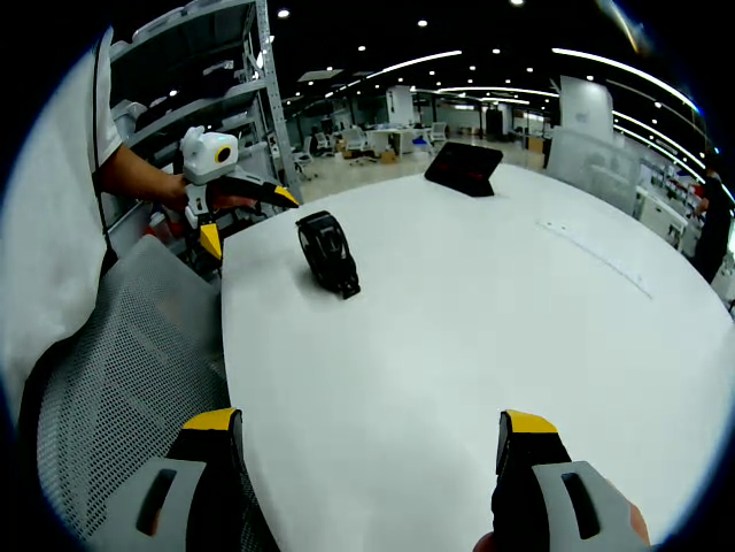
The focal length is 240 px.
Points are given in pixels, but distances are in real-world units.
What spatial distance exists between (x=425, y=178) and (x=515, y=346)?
1.843 feet

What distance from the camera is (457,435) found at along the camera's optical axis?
6.15 inches

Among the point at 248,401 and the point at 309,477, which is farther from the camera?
the point at 248,401

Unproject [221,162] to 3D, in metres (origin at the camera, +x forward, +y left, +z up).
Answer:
(0.247, 0.201, 0.173)

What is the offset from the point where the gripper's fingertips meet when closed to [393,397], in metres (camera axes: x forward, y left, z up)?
(0.063, -0.014, -0.026)

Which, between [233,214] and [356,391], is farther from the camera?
[233,214]

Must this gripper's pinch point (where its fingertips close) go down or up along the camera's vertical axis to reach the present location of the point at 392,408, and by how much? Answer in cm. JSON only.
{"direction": "down", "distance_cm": 3.3}

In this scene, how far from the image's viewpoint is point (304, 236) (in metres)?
0.287

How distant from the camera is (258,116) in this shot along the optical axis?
3.580 ft

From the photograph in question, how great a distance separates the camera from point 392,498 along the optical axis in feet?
0.411

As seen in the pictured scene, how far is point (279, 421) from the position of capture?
17.7 centimetres

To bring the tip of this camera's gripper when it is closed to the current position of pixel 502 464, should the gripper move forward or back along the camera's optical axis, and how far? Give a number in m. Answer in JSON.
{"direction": "back", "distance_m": 0.056}

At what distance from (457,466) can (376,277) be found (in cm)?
23.3

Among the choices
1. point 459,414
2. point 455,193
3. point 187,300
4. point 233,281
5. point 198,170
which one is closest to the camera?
point 459,414

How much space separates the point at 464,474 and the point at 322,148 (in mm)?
5864

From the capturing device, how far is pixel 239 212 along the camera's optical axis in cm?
93.5

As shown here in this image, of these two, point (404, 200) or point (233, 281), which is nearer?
point (233, 281)

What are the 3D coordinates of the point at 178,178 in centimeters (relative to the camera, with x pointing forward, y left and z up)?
(24.7, 28.6, 16.8)

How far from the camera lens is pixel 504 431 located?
84 mm

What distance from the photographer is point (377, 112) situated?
489.1 cm

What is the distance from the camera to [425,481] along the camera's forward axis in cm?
13.2

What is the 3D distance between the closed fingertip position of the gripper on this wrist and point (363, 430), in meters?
0.065

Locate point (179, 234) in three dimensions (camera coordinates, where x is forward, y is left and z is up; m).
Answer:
(0.886, 0.927, 0.281)

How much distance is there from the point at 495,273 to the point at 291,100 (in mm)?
6327

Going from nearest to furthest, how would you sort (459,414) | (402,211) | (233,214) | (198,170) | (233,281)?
1. (459,414)
2. (198,170)
3. (233,281)
4. (402,211)
5. (233,214)

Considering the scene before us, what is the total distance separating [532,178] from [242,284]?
899 millimetres

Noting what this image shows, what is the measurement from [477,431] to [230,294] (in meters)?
0.358
